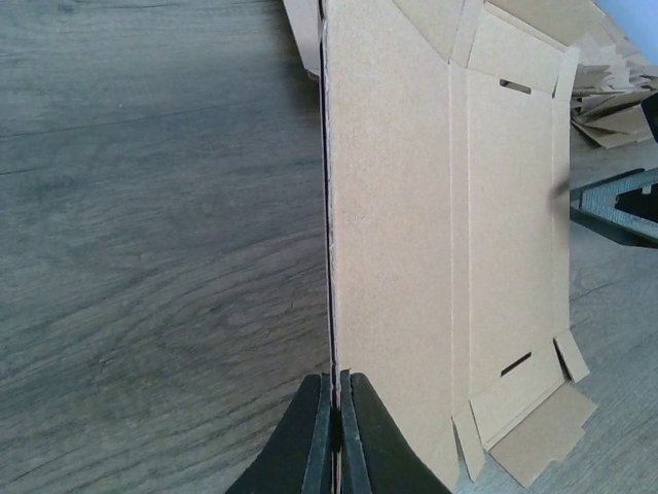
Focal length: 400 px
Find the distance between pixel (189, 336) and the camera. Measure in centimeters. Digits only.
Answer:
26.4
Find the distance between pixel (154, 234) and the camera. Measure in centimeters. Digits only.
Answer:
28.7
Find the distance between pixel (508, 228) and the camera. Measure in centimeters. Digits only.
Answer:
26.6
Find the distance between pixel (119, 118) and the camera. Measure in centimeters. Digits only.
Answer:
32.1
Find the distance between pixel (224, 185) and the camera. Measure in centimeters. Digits only.
Answer:
32.2
Find the distance between pixel (597, 457) and the camera. Measure in centimeters. Digits only.
Answer:
31.1
Pixel (134, 27): less than 20 cm from camera? (yes/no)
Answer:
no
Please compute the straight-line distance between pixel (224, 185) and pixel (154, 234). Measure in centimeters. Digits only.
Answer:
6.7
